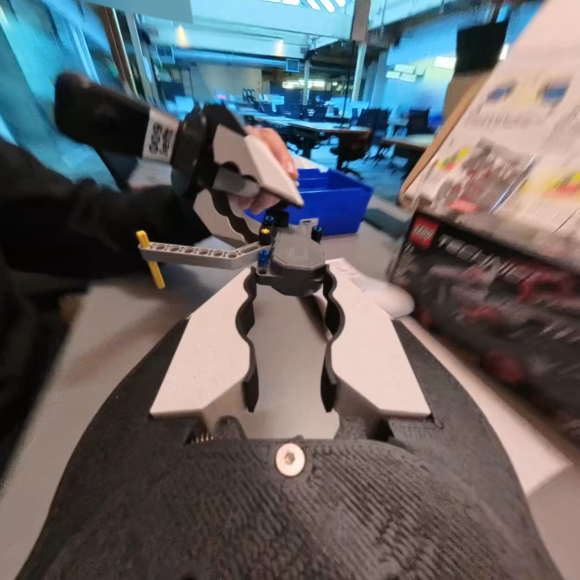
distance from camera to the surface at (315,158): 420.4 centimetres
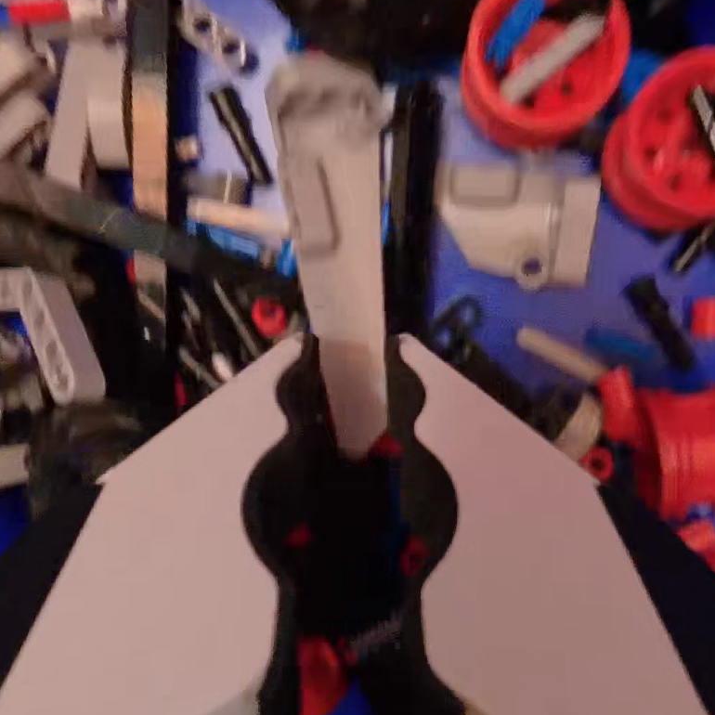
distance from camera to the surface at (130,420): 14.8 centimetres
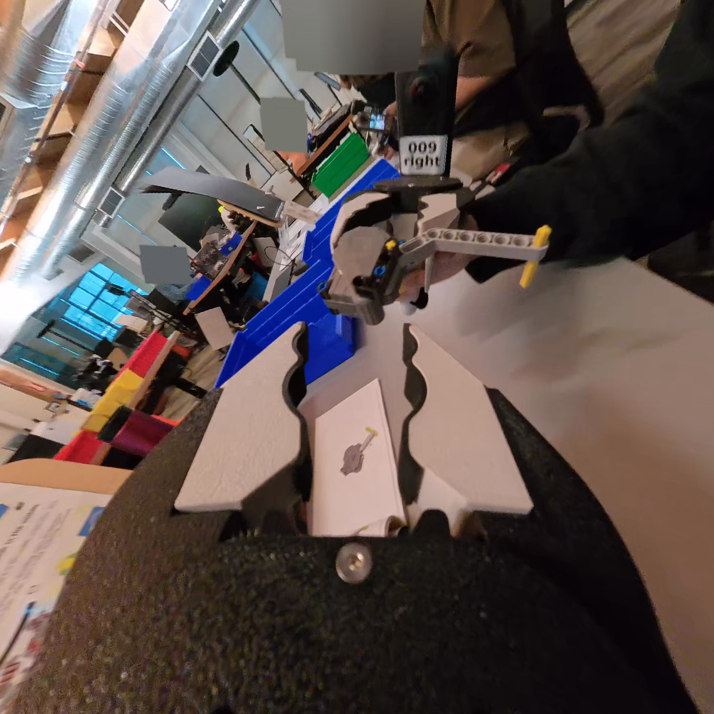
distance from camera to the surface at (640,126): 25.9 centimetres
